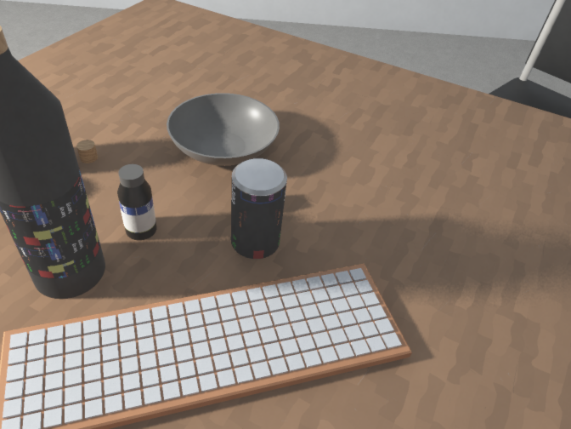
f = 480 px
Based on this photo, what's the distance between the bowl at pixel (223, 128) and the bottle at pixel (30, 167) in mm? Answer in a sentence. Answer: As the crow flies, the bowl at pixel (223, 128) to the bottle at pixel (30, 167) is 434 mm.
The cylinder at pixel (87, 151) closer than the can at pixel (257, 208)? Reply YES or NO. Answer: NO.
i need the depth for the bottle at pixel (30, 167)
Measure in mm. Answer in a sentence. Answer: In camera coordinates, the bottle at pixel (30, 167) has a depth of 426 mm.
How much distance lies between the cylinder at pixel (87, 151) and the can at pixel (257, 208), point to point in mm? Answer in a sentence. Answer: Between the cylinder at pixel (87, 151) and the can at pixel (257, 208), the distance is 330 mm.
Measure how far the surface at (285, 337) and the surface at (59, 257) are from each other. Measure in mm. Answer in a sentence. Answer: The straight-line distance between the surface at (285, 337) and the surface at (59, 257) is 266 mm.
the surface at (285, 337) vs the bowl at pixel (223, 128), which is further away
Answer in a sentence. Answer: Of the pair the surface at (285, 337) and the bowl at pixel (223, 128), the one farther out is the bowl at pixel (223, 128).
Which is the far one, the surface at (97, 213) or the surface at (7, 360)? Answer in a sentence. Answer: Of the surface at (97, 213) and the surface at (7, 360), the camera is farther from the surface at (97, 213).
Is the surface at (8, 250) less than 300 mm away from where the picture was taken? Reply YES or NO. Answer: NO.
